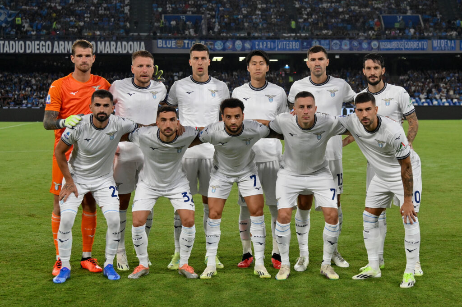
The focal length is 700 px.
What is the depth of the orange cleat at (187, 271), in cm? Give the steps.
Opposite edges: (179, 267), (198, 277)
Actual size ≈ 17.4 cm
Size in pixels = √((198 - 179)² + (277 - 267)²) = 21 px
Depth = focal length · actual size / size in pixels = 700 · 17.4 / 21 = 580.0 cm
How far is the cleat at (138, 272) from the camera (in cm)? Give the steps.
Opposite edges: (127, 276), (149, 267)
Actual size ≈ 18.8 cm
Size in pixels = √((149 - 127)² + (276 - 267)²) = 24 px
Depth = focal length · actual size / size in pixels = 700 · 18.8 / 24 = 548.3 cm
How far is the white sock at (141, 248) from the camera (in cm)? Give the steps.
Opposite edges: (140, 226), (145, 267)
Actual size ≈ 33.4 cm
Size in pixels = √((145 - 140)² + (267 - 226)²) = 41 px
Depth = focal length · actual size / size in pixels = 700 · 33.4 / 41 = 570.2 cm
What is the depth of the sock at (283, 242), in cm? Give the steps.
Opposite edges: (282, 223), (282, 264)
Actual size ≈ 33.5 cm
Size in pixels = 264 - 223 = 41 px
Depth = focal length · actual size / size in pixels = 700 · 33.5 / 41 = 572.0 cm
